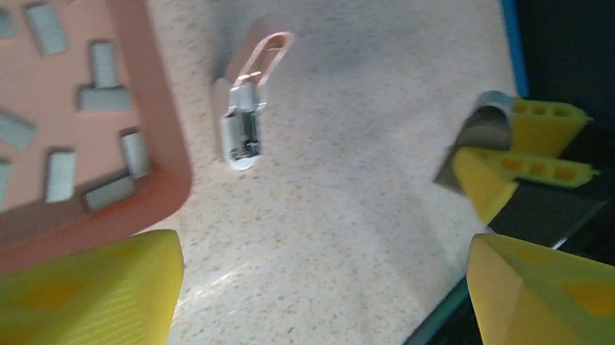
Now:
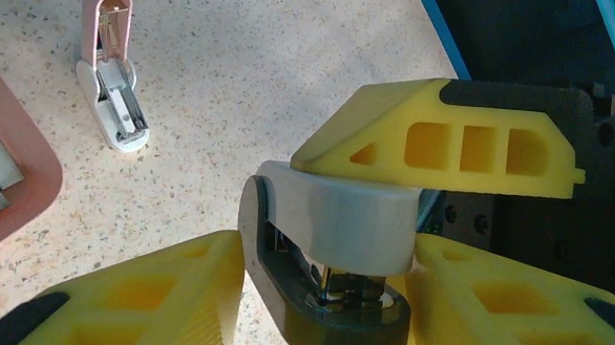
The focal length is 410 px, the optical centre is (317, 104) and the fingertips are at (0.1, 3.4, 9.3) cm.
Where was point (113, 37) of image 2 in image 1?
[256, 65]
